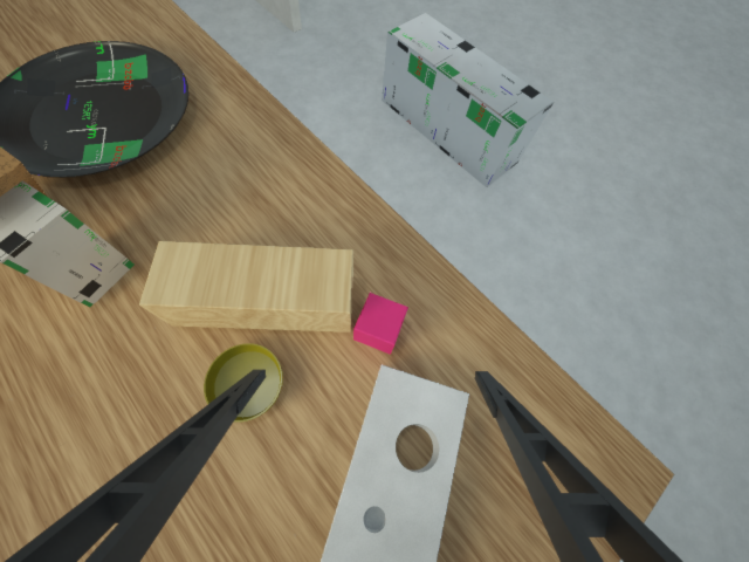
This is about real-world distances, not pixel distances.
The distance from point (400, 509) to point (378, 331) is 12 centimeters.
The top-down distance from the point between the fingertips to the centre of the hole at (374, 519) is 7 centimeters.
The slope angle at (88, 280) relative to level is 90°.
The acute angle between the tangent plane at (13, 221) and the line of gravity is 90°.
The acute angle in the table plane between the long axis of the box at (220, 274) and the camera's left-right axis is 1°.
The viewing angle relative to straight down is 24°.
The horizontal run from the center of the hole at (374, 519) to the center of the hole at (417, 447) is 5 centimeters.
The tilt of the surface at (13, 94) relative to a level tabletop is 22°.
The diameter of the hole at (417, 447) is 3 centimeters.
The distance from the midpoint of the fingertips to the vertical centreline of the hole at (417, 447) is 5 centimeters.
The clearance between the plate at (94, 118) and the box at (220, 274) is 13 centimeters.
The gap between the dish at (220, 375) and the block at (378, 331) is 6 centimeters.
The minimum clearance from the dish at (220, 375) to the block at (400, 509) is 7 centimeters.
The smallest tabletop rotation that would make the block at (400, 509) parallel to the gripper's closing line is 73°.
